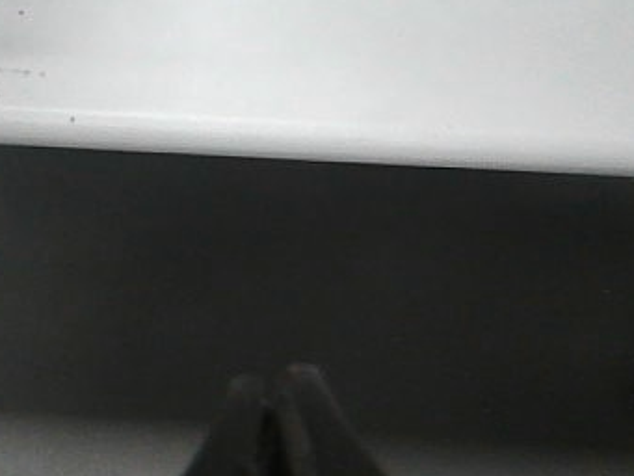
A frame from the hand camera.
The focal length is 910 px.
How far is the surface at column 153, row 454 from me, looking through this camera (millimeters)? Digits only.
1036
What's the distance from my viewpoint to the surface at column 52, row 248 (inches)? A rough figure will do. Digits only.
43
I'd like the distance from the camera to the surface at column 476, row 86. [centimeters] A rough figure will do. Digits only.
36
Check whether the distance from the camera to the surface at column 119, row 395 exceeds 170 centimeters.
no
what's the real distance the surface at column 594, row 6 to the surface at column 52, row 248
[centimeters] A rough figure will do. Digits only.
85
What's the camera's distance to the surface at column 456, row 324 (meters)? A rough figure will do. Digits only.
1.06
